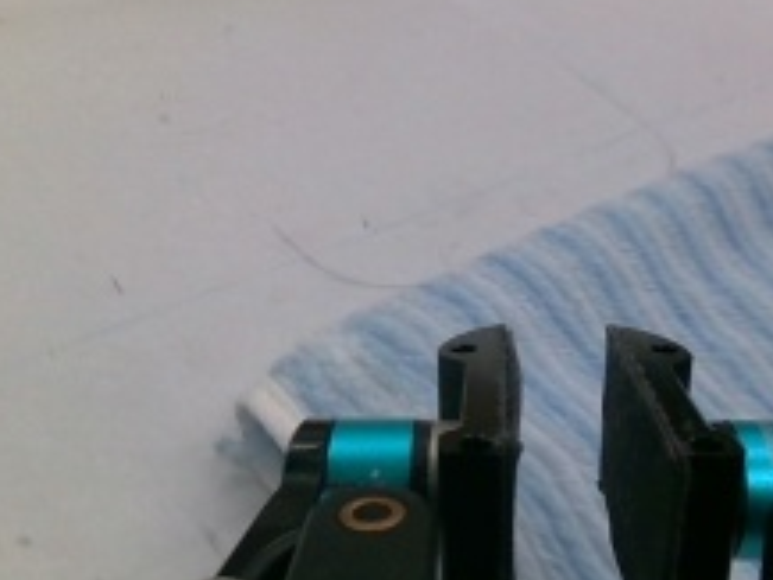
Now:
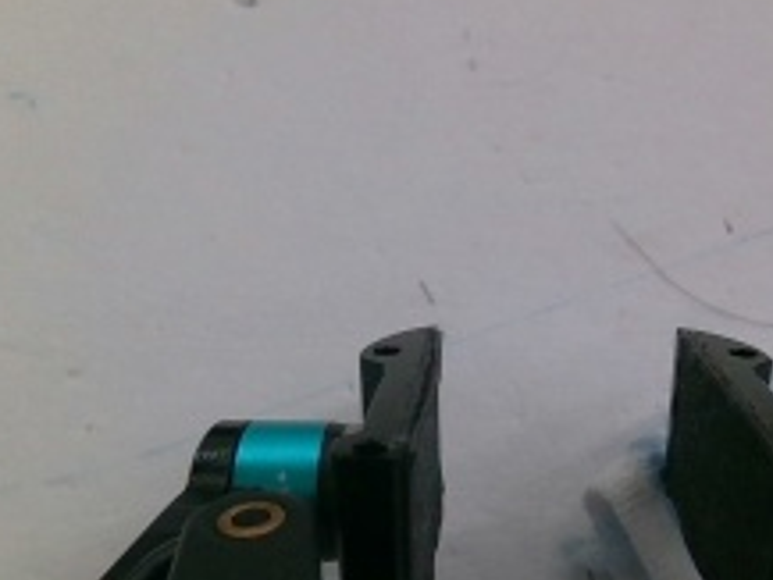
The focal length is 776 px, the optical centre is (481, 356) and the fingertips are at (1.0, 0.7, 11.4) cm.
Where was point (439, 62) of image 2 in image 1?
[136, 118]
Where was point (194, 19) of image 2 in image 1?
out of view
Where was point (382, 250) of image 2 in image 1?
[81, 259]
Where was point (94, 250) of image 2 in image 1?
out of view
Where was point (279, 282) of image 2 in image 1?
out of view
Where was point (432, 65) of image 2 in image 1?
[130, 121]
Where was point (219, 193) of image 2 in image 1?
out of view
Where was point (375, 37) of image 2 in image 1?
[81, 101]
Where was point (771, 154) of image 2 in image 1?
[404, 170]
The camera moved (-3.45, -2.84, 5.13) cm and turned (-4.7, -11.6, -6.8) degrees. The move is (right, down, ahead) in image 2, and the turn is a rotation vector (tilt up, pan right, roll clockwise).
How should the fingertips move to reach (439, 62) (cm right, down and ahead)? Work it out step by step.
Match in image 1: (136, 118)
Lens distortion: small
Without the rotation = (136, 118) rotated by (4.7, 11.6, 6.8) degrees = (336, 34)
Disparity in x = 336 - 439 = -103 px
Pixels from centre = 336 - 481 = -145 px
Depth = (focal length * move right - pixels from centre * move ahead) / disparity = (776 * (-3.45) - (-145) * 5.13) / (-103) = (-2677.2 - (-743.85)) / (-103) = -1933.35 / (-103) = 18.8 cm
Right of the camera = (x - centre x) * depth / focal length = (439 - 481) * 18.8 / 776 = -1.0 cm
Down from the camera = (y - centre y) * depth / focal length = (62 - 356) * 18.8 / 776 = -7.1 cm
From the fingertips = (right, down, depth) - fingertips = (-1.0, -7.1, 18.8) - (1.0, 0.7, 11.4) = (-2.0, -7.8, 7.4) cm
Between the fingers? no
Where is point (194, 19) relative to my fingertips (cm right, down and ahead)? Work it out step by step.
Match in image 1: out of view, so can't triangulate
Depth by eye ≈ 18.2 cm
Right of the camera = (x - centre x) * depth / focal length = (194 - 481) * 18.2 / 776 = -6.7 cm
Down from the camera = (y - centre y) * depth / focal length = (19 - 356) * 18.2 / 776 = -7.9 cm
From the fingertips = (right, down, depth) - fingertips = (-6.7, -7.9, 18.2) - (1.0, 0.7, 11.4) = (-7.7, -8.6, 6.8) cm
Between the fingers? no
